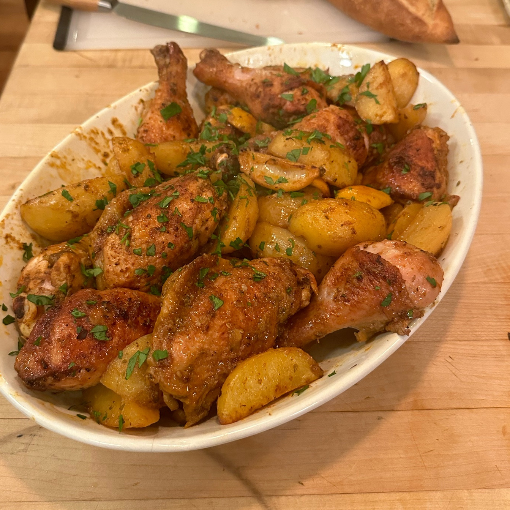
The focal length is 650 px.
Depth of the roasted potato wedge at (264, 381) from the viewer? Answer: 0.39 m
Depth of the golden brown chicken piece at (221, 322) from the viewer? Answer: 0.40 m
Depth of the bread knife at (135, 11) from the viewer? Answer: 0.76 m
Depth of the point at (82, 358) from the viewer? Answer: 0.40 m
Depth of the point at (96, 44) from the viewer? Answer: 0.75 m
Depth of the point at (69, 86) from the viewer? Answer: 0.70 m
